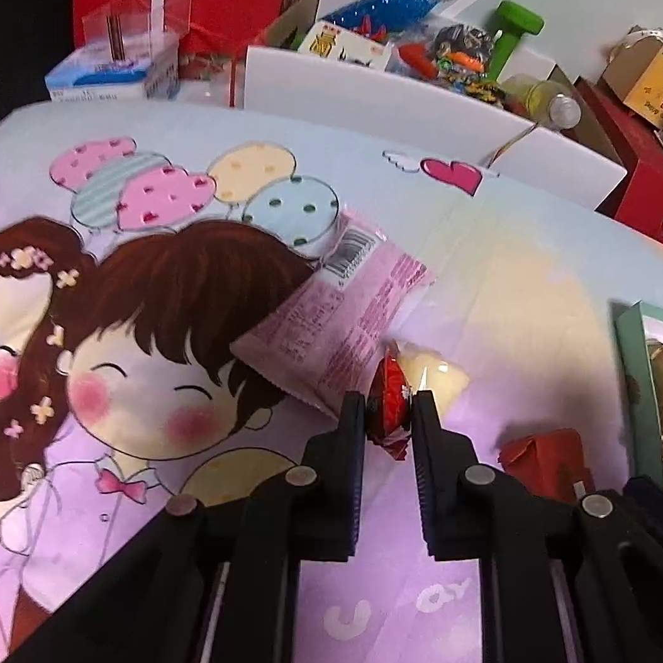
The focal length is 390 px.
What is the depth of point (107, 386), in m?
0.148
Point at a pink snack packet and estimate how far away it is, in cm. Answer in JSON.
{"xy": [335, 312], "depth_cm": 17.1}
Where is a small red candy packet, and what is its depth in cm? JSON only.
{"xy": [389, 399], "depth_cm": 11.5}
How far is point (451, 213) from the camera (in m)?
0.274
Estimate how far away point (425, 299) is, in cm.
22.8
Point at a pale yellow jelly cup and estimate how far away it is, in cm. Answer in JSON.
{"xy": [439, 372], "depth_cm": 17.3}
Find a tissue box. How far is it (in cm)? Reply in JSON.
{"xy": [112, 77], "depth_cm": 27.0}
